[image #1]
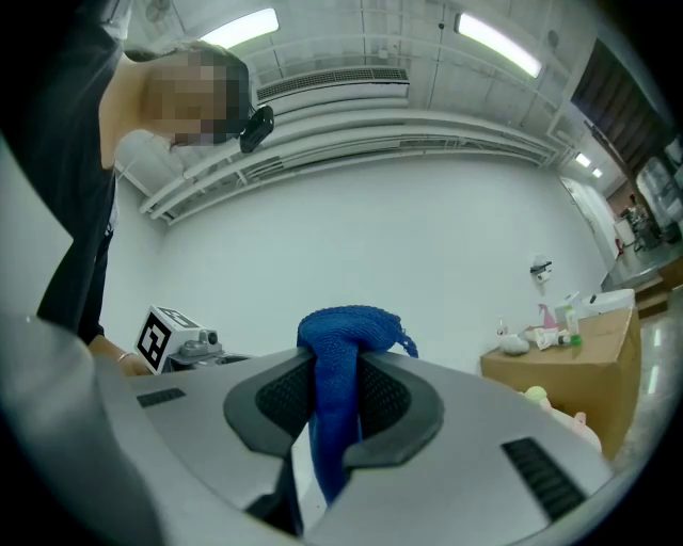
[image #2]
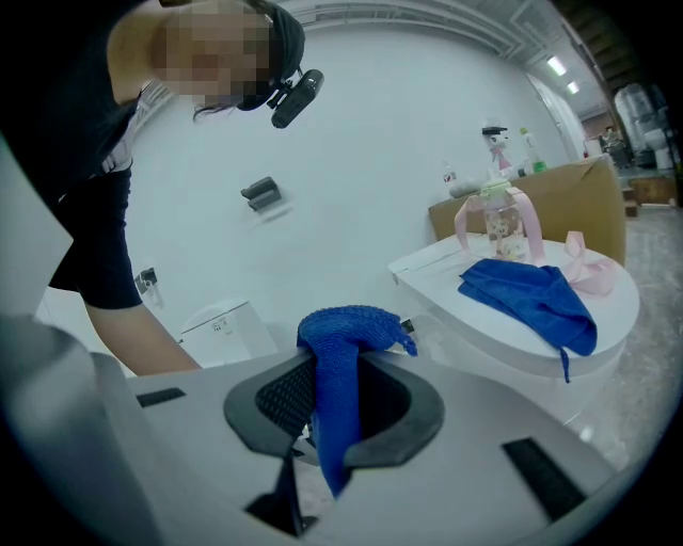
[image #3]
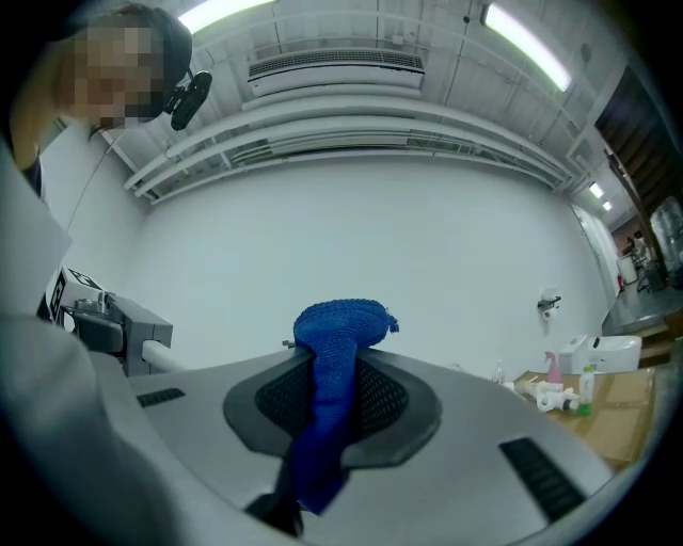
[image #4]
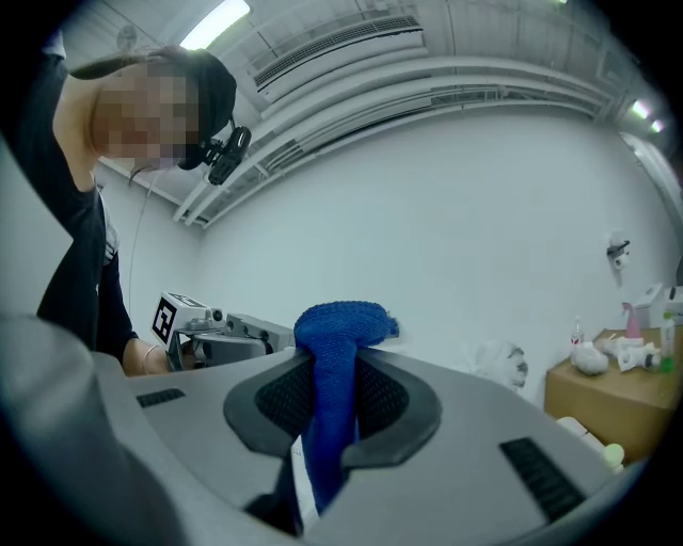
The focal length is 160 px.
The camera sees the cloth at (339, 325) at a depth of 0.09 meters.
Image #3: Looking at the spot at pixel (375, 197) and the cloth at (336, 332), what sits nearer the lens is the cloth at (336, 332).
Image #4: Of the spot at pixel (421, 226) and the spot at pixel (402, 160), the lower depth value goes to the spot at pixel (421, 226).
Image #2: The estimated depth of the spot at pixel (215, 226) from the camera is 0.80 meters.
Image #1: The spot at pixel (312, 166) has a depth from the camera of 1.44 meters.
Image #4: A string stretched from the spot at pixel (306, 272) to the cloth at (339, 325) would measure 0.97 meters.
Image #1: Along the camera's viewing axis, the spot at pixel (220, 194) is 1.56 meters out.
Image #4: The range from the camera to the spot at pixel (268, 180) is 1.43 meters.
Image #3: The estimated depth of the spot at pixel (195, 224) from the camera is 1.13 meters.
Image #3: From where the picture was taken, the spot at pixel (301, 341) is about 0.10 meters away.
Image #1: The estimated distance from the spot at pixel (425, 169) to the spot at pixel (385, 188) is 0.55 meters.
